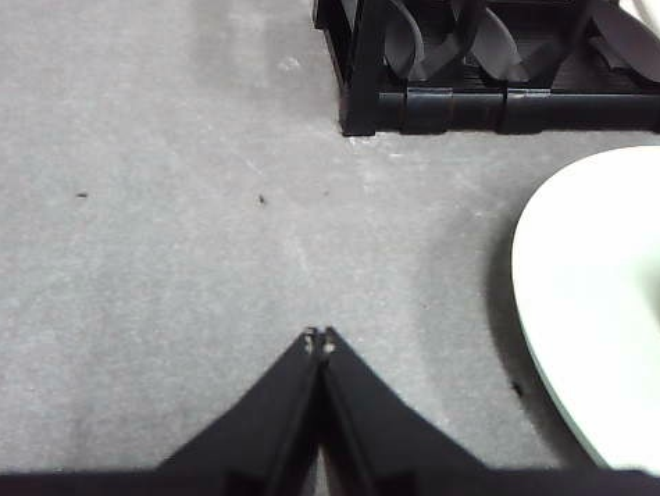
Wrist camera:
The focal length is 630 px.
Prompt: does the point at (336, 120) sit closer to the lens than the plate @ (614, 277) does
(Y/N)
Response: N.

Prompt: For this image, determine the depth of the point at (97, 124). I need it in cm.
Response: Around 29.0 centimetres.

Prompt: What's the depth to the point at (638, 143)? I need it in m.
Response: Around 0.329 metres.

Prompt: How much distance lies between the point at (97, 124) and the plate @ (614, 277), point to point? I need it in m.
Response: Around 0.234 metres.

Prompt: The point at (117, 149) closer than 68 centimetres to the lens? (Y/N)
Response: Y.

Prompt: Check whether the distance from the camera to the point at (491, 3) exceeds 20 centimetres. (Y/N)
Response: Y.

